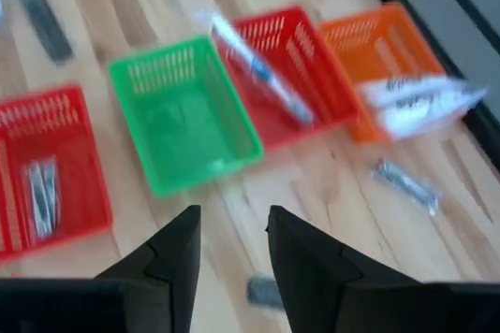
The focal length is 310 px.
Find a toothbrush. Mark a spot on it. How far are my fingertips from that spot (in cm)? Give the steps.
Where the fingertips would meet: pixel (235, 217), depth ≈ 10.9 cm
Toothbrush: pixel (296, 107), depth ≈ 34.7 cm
Ahead = object depth − fingertip depth = 34.7 − 10.9 = 23.8 cm
Right of the fingertips ≈ 9.3 cm
Down from the fingertips ≈ -8.5 cm
Straight-line distance = √(ahead² + right² + down²) = √(23.8² + 9.3² + (-8.5)²) = 26.9 cm
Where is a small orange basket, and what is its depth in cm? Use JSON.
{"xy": [375, 38], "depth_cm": 39.0}
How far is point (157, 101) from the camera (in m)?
0.362
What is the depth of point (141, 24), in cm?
39.6
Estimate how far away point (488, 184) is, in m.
0.359
